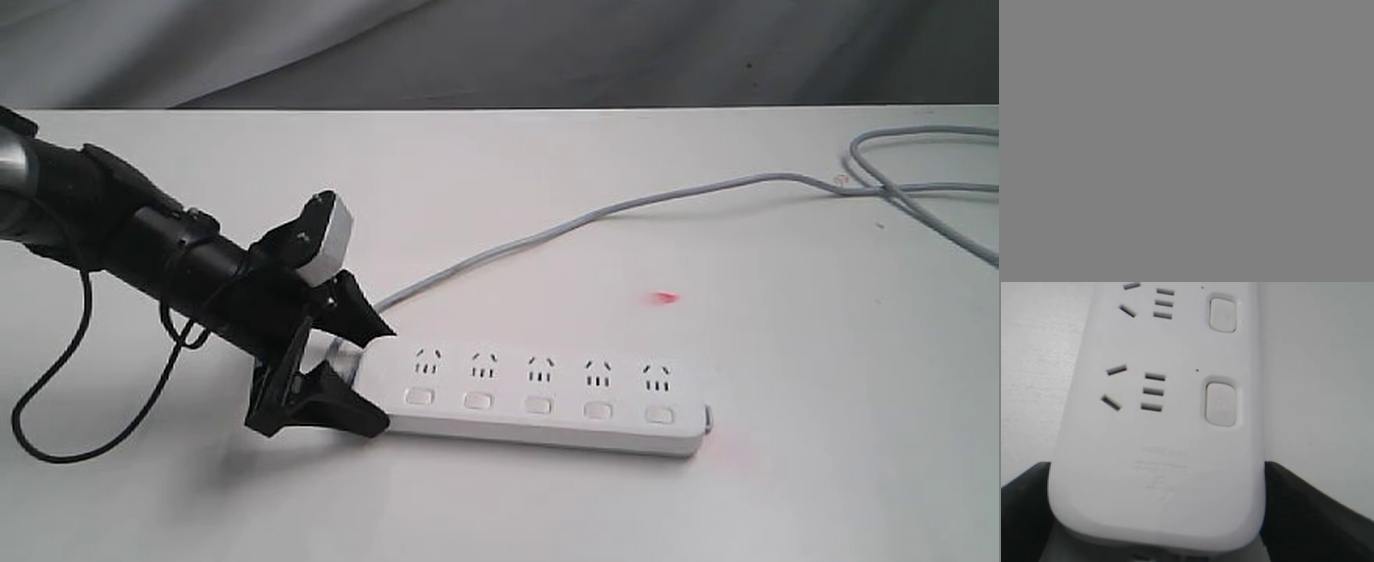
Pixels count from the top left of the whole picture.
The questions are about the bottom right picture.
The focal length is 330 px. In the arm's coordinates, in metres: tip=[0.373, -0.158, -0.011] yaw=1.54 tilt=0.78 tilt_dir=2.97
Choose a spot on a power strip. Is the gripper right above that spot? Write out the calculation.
Power strip: pixel (1156, 433)
Going straight down, the gripper lands at: (1159, 500)
Gap right in the image ≈ -0.004 m
Gap up in the image ≈ 0.018 m
Image right, in the arm's axes = (cos(yaw), sin(yaw)) = (cos(1.54), sin(1.54)) = (0.031, 1.000)
Image up, in the arm's axes = (-sin(yaw), cos(yaw)) = (-1.000, 0.031)
Move = gap right × image right + gap up × image up = -0.004 × (0.031, 1.000) + 0.018 × (-1.000, 0.031) = (-0.018, -0.003) m
New position = tip + move = (0.373, -0.158) + (-0.018, -0.003) = (0.355, -0.161) m
Length of the move = √((-0.018)² + (-0.003)²) = 0.018 m
Lined up (within 0.02 m)? 0.018 < 0.02, so yes
